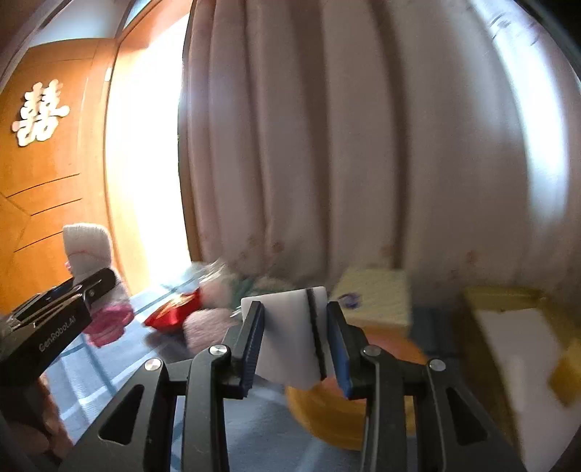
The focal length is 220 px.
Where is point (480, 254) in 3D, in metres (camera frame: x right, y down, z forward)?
(0.263, 0.007, 0.232)

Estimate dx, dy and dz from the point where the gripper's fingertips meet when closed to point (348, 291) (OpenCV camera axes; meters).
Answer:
(0.062, 0.011, 0.116)

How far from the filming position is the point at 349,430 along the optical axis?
103 mm

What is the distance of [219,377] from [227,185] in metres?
0.32

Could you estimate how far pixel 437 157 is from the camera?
21.9 centimetres

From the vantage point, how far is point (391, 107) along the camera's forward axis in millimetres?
217

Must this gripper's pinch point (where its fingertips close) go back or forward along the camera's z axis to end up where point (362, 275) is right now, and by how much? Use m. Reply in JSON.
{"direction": "forward", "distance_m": 0.155}

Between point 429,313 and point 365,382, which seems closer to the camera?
point 365,382

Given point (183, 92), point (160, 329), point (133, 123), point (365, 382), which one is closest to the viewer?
point (365, 382)

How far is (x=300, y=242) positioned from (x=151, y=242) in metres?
1.16

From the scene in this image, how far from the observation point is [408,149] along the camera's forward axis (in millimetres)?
238

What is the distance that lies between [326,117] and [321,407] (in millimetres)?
315

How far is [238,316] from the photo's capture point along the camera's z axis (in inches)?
9.48

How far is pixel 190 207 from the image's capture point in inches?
18.77

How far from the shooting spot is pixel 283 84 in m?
0.24

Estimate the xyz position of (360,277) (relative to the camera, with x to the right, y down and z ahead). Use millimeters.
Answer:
(86, 36, 277)

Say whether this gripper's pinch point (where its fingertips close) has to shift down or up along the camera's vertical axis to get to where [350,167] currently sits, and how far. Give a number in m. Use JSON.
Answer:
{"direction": "up", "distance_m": 0.142}

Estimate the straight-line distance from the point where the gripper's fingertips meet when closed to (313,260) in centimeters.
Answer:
22.7

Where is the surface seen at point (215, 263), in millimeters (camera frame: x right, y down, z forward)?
(-109, 18, 300)

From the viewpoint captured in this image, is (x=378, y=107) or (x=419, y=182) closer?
(x=378, y=107)

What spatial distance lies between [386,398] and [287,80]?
1.108 feet

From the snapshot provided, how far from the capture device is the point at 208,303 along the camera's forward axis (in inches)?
11.15

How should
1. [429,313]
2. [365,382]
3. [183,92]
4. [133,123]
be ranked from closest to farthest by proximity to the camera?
[365,382] → [429,313] → [183,92] → [133,123]

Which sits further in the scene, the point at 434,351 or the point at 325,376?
the point at 434,351

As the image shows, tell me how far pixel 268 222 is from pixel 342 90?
218mm

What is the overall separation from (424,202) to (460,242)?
7.9 centimetres

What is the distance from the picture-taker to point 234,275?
0.31 metres
